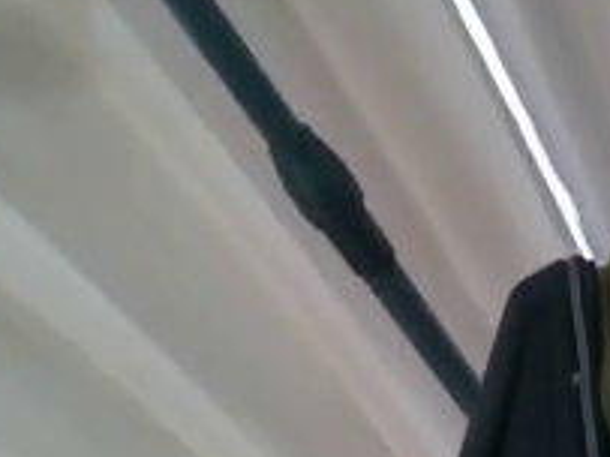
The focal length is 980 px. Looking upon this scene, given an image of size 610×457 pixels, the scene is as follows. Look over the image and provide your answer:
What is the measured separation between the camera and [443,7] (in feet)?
2.51

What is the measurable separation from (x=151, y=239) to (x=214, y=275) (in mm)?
69

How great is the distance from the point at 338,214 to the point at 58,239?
17.51 inches

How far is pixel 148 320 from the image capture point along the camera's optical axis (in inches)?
38.68

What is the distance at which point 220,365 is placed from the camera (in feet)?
3.38

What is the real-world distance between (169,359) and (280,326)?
0.12m

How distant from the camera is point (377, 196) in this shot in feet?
2.93

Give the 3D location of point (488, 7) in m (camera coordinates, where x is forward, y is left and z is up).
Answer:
(0.768, -0.142, 0.172)

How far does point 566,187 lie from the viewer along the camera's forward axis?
88.7 cm

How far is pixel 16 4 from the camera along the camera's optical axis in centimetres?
78.2

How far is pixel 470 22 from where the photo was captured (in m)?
0.78

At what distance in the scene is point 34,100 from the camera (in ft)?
2.72

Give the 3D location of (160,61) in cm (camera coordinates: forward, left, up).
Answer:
(77.7, 10.1, 12.1)

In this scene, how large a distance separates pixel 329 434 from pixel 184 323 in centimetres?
23.2

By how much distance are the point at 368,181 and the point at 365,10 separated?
16.0 cm

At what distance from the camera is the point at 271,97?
505mm

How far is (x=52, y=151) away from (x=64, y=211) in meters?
0.06

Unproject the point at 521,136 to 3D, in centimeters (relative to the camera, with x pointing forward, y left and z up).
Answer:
(85.0, -18.8, 8.1)
